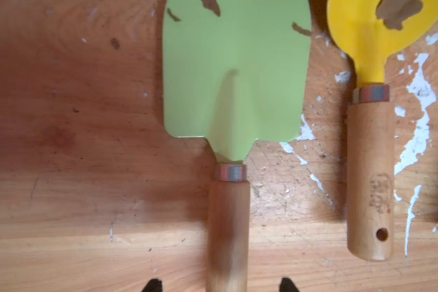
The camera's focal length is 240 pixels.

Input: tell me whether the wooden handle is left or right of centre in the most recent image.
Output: Right.
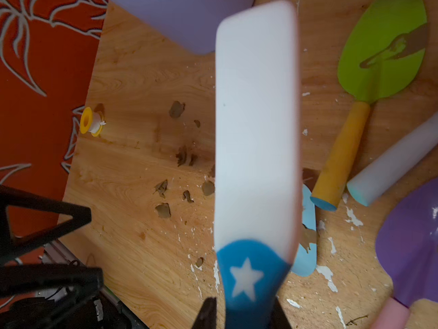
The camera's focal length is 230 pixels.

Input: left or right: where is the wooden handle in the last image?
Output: Right.
